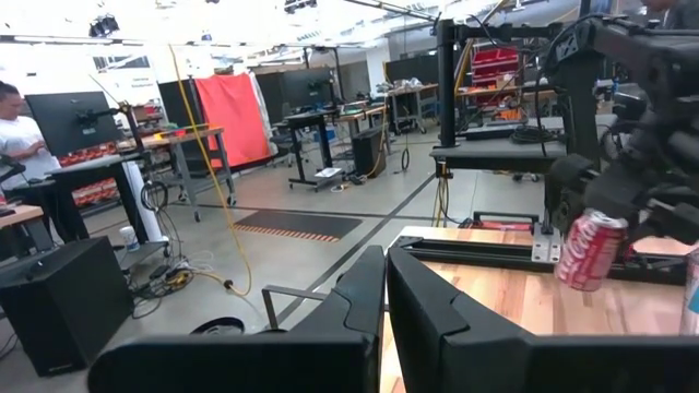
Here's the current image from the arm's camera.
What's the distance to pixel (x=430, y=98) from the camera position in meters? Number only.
6.02
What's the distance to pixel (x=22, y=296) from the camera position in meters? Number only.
1.75
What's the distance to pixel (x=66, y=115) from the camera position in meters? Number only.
2.52
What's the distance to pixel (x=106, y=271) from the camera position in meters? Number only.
2.24
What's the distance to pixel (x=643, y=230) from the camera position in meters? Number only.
0.47
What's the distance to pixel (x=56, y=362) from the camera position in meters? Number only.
1.88
